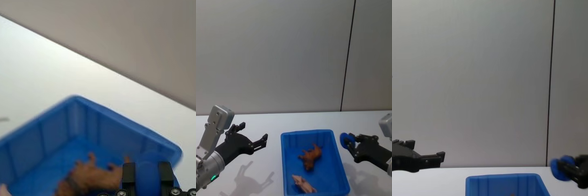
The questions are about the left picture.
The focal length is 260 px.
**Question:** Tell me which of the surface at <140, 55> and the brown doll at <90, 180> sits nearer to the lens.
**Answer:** the brown doll at <90, 180>

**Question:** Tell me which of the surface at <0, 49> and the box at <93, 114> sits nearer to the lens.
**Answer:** the box at <93, 114>

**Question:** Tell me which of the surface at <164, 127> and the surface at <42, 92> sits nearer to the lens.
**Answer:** the surface at <164, 127>

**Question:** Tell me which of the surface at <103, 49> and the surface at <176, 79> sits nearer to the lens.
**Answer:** the surface at <176, 79>

